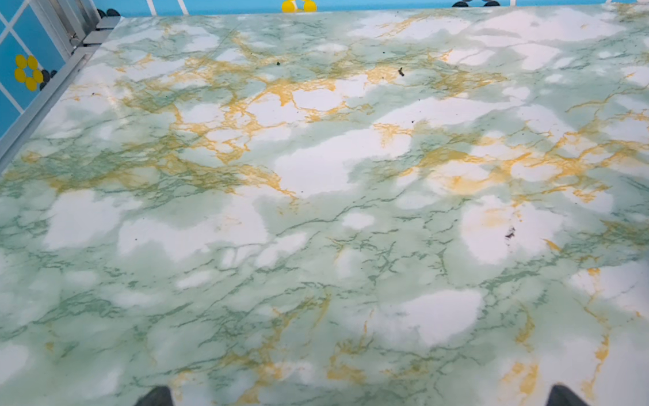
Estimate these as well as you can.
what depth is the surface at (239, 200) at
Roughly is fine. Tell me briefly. 241mm.
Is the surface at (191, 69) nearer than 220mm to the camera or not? no
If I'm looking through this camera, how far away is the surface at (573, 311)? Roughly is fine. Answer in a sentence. It's about 179mm away.
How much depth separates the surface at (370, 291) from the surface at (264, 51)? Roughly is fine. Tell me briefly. Roughly 143mm.
